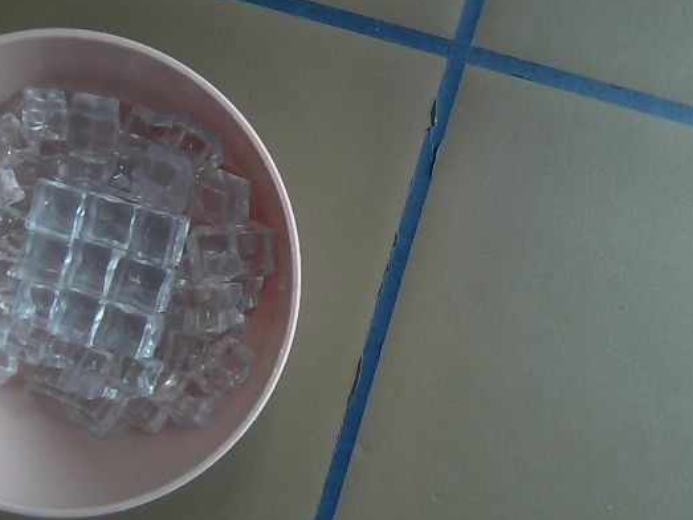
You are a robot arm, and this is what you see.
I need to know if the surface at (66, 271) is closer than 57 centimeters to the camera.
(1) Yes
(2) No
1
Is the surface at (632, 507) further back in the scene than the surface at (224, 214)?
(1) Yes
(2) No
1
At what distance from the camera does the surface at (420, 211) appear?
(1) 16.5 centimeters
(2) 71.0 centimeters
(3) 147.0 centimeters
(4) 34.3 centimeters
4
